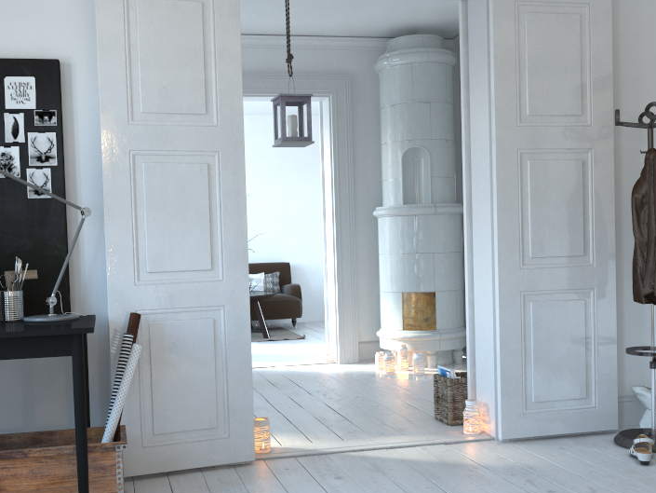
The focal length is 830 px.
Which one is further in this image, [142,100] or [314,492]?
[142,100]

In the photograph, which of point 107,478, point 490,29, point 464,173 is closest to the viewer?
point 107,478

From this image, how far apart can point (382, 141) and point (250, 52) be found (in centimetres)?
135

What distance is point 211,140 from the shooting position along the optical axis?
3822mm

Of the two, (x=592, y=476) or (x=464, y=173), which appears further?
(x=464, y=173)

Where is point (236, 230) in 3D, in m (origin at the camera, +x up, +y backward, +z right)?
(0.07, -3.86, -0.43)

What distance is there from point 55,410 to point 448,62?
4.54 metres

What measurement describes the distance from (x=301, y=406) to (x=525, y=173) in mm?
2118

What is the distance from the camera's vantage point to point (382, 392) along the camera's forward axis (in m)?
5.74

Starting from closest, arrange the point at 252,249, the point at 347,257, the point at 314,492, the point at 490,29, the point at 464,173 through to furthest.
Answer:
1. the point at 314,492
2. the point at 490,29
3. the point at 464,173
4. the point at 347,257
5. the point at 252,249

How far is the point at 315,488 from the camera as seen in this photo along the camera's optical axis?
3.48 meters

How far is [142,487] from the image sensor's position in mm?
3539

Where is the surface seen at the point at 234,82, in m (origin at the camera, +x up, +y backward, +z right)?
(0.76, -3.87, -0.44)

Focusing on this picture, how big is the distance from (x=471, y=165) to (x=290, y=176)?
268 inches

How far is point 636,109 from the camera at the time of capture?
4.52 m

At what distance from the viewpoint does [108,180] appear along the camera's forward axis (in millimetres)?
3624

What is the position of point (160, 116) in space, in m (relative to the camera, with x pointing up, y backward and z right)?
(0.59, -3.73, -0.76)

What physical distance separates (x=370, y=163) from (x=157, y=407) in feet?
13.3

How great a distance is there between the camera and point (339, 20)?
6634 millimetres

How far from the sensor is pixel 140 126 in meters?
3.68

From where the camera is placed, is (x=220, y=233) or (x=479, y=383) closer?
(x=220, y=233)

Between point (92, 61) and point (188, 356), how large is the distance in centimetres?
142

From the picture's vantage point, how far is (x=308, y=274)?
1126cm
